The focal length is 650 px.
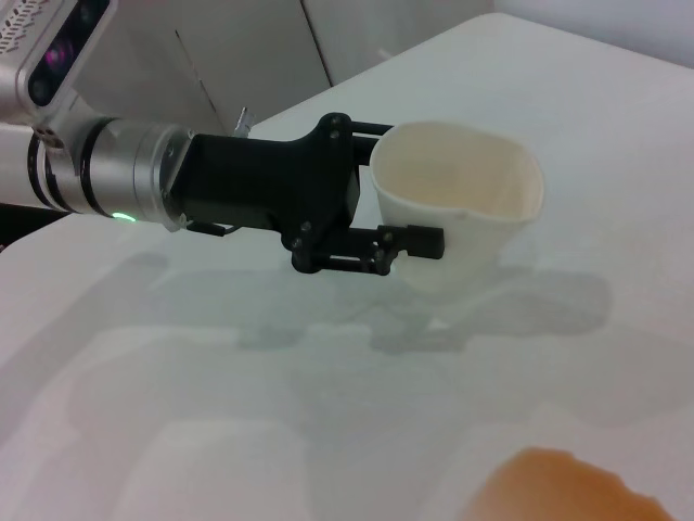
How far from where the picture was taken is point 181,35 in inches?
48.04

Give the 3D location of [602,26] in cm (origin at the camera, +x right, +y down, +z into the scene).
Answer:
(23.8, -22.6, 63.7)

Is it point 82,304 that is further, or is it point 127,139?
point 82,304

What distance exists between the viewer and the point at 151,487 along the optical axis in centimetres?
36.9

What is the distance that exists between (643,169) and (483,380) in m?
0.208

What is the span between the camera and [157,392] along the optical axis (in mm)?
427

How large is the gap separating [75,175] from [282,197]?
0.100 metres

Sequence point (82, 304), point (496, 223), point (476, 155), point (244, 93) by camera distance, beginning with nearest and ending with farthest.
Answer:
point (496, 223)
point (476, 155)
point (82, 304)
point (244, 93)

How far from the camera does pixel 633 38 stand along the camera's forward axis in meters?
0.609

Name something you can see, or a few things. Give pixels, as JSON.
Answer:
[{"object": "cup", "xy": [455, 207]}]

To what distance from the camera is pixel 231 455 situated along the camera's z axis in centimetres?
36.9

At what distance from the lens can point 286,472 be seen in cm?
34.9

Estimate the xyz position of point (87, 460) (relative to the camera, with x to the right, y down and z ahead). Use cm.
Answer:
(-16.1, 11.9, 39.9)

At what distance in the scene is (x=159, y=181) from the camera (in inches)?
12.37

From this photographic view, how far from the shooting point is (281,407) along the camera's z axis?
38.5cm

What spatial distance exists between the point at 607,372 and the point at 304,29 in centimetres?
113.7

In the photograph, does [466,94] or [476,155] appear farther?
[466,94]

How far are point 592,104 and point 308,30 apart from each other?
90.3 centimetres
